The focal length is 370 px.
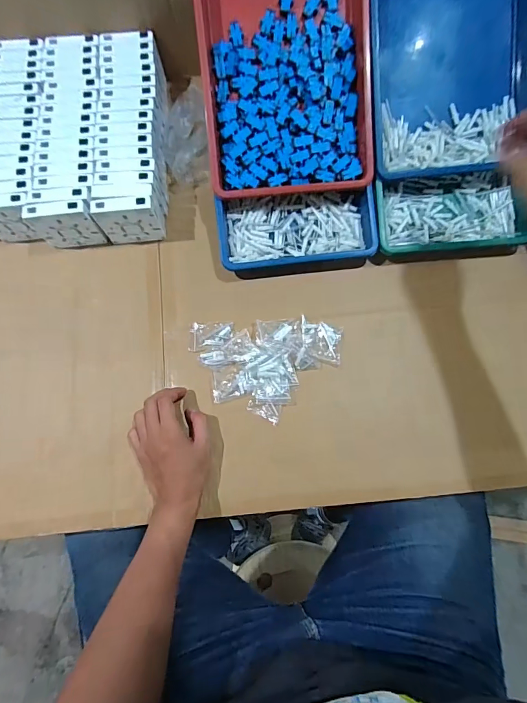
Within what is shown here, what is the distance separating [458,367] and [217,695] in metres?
0.50

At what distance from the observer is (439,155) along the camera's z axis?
55.8cm

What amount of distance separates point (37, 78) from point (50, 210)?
0.24m

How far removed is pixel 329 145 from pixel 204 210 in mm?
221

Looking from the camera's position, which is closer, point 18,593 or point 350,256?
point 350,256

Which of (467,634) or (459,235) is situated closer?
(467,634)

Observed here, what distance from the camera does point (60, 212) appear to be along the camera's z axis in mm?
523

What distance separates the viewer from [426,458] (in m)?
0.52

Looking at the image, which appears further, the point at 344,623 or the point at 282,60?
the point at 282,60

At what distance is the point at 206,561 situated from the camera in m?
0.54

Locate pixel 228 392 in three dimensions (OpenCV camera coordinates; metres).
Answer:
(-0.050, 0.060, 0.529)

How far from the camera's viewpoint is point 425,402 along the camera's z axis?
21.11 inches

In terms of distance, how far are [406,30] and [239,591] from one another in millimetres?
850

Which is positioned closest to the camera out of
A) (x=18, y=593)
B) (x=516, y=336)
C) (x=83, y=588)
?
(x=83, y=588)

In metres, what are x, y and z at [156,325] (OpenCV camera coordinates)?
(-0.165, -0.039, 0.564)

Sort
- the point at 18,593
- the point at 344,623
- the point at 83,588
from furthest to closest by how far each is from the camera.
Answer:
the point at 18,593 > the point at 83,588 > the point at 344,623

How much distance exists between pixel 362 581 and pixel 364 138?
0.61m

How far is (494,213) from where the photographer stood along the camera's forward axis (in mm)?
582

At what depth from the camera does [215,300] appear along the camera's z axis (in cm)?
57.5

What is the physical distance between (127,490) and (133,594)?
17.2 centimetres

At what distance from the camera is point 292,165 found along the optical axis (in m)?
0.55

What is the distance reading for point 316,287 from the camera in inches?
22.90

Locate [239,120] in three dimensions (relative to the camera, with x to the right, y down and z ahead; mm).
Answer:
(-36, -344, 546)
